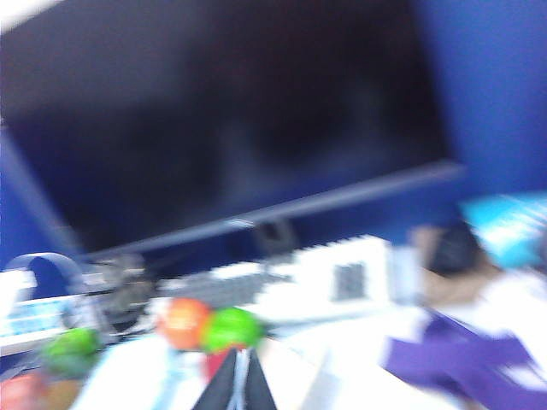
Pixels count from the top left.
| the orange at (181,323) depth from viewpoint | 22.4 inches. |
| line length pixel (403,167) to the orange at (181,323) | 14.9 inches. |
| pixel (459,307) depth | 19.6 inches. |
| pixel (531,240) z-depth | 18.8 inches. |
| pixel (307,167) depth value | 20.1 inches. |
